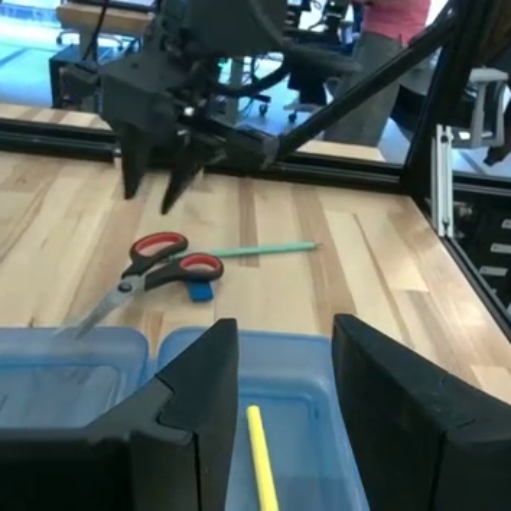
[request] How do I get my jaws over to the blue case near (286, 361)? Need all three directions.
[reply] 2.3 cm to the right, 14.2 cm down and 21.2 cm forward
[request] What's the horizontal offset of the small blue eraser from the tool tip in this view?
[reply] 4.9 cm to the left
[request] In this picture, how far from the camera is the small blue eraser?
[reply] approx. 43.1 cm
